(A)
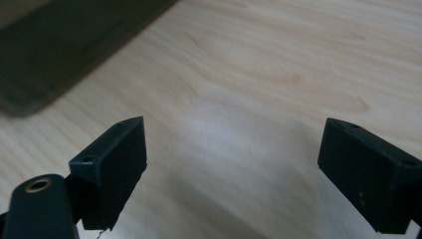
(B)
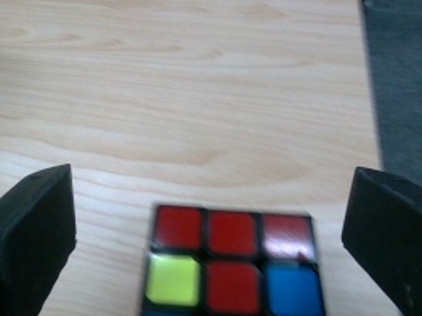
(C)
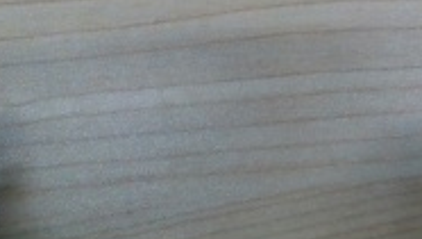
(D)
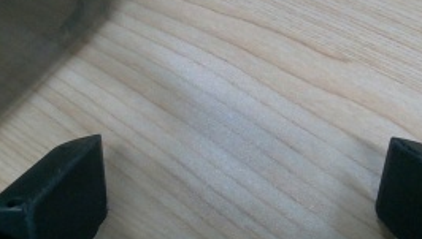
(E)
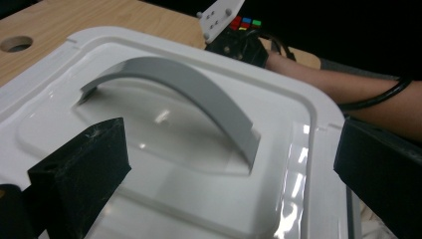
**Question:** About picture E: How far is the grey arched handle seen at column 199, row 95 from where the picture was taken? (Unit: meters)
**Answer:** It's 0.122m away.

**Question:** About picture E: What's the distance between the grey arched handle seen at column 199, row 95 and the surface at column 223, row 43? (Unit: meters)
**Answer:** ~0.142m

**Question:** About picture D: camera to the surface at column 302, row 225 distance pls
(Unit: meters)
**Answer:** Roughly 0.097m.

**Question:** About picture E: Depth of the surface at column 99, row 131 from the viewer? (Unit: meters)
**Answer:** Looks like 0.072m.

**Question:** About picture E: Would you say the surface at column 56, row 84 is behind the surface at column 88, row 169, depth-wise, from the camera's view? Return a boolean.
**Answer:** true

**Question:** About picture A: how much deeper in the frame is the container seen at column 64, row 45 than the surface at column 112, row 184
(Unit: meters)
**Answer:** Around 0.116m, I think.

